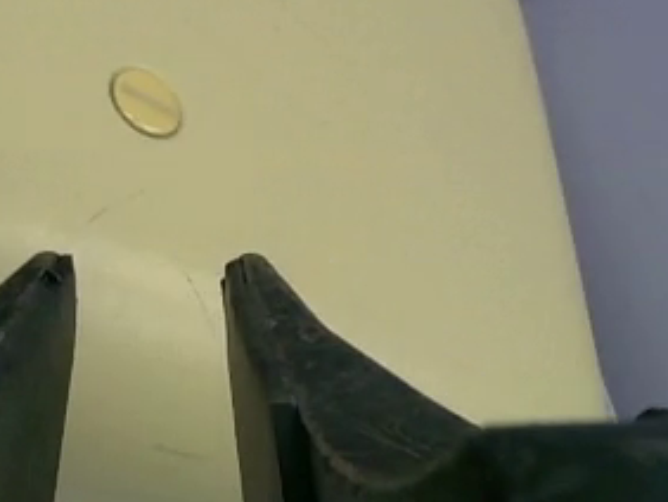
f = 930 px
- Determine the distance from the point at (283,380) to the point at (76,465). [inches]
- About 7.3 inches
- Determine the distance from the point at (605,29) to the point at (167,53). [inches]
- About 30.0 inches
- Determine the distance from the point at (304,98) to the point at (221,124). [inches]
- About 2.0 inches
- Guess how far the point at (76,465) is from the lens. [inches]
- About 10.2 inches
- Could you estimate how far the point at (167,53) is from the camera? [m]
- About 0.304 metres
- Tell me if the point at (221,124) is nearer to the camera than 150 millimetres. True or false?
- False
